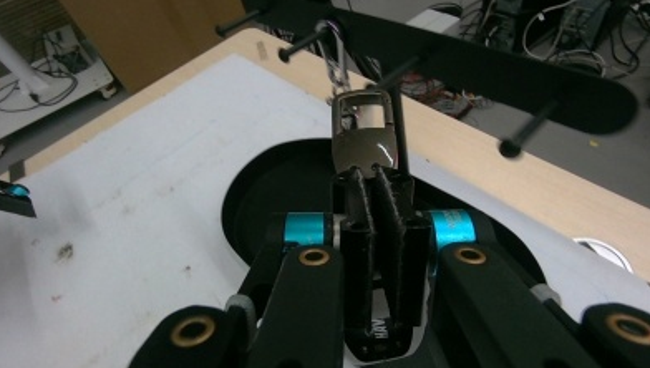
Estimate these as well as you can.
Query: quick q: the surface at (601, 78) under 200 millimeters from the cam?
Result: Yes.
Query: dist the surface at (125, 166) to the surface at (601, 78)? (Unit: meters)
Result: Taking depth into account, the surface at (125, 166) and the surface at (601, 78) are 0.489 meters apart.
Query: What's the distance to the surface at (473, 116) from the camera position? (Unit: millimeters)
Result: The surface at (473, 116) lies at roughly 1264 millimeters from the camera.
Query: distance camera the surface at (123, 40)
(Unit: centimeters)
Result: Measured from the camera, the surface at (123, 40) is 158.2 centimeters away.
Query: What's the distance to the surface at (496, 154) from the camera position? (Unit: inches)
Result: From where the picture was taken, the surface at (496, 154) is about 15.1 inches away.
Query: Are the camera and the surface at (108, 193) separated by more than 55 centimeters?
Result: No.
